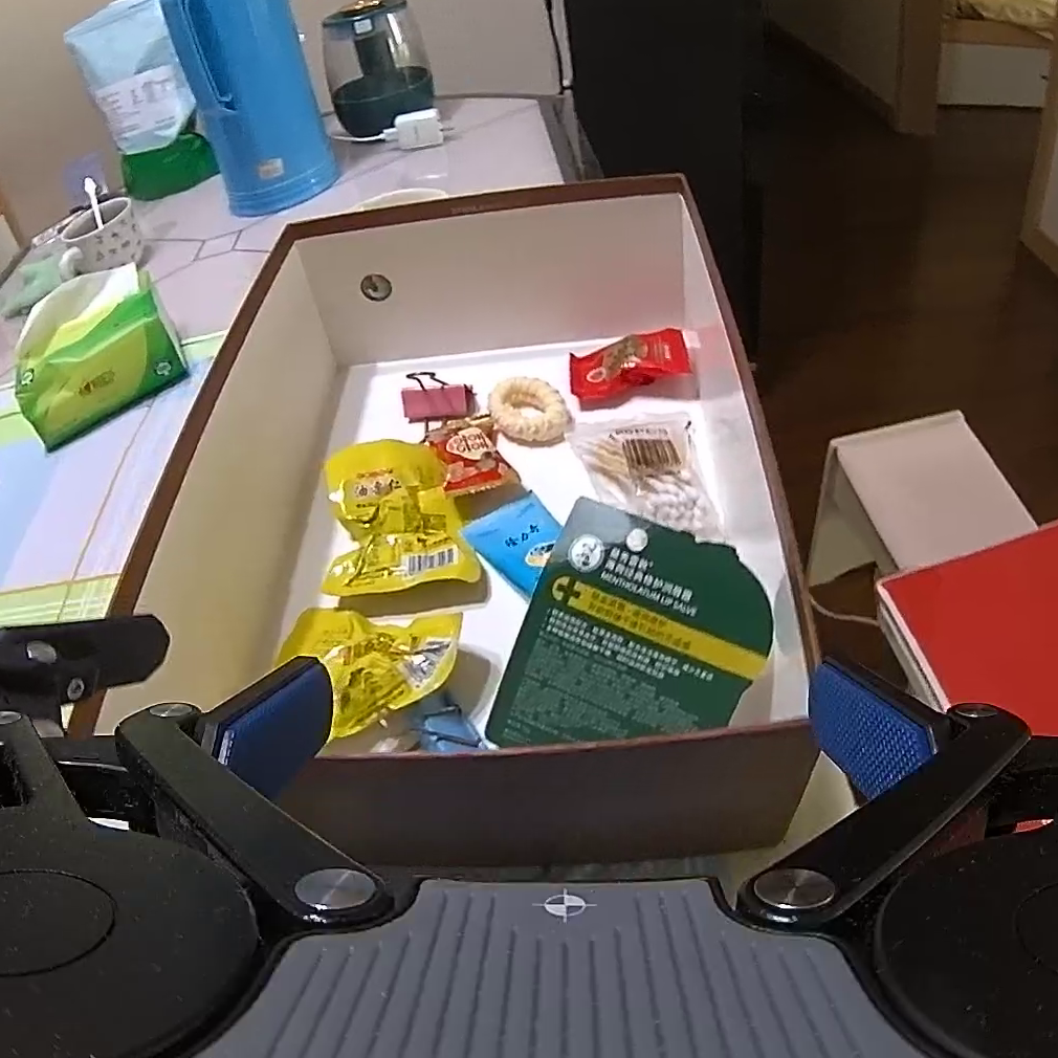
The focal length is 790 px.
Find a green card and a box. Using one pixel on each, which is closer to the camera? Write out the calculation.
Green card: at (649, 627), depth ≈ 29.0 cm
Box: at (475, 291), depth ≈ 48.4 cm
Compare the depths: 29.0 < 48.4
Answer: green card
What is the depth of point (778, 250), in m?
1.930
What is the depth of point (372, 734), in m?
0.326
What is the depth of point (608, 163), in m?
1.132
